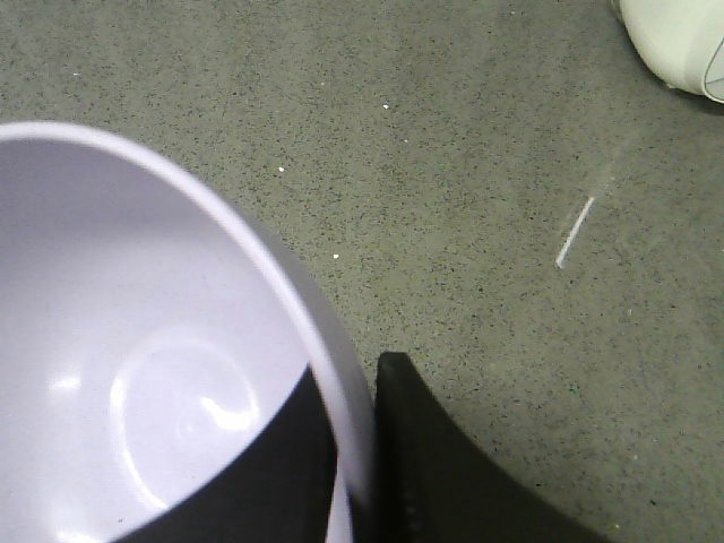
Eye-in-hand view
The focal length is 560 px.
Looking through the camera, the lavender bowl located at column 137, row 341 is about 16.6 cm away.
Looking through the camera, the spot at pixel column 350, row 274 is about 43.9 cm away.
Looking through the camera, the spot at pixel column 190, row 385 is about 16.2 cm away.
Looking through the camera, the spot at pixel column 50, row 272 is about 15.7 cm away.
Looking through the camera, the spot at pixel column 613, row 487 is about 36.3 cm away.
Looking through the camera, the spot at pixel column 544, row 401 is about 39.2 cm away.
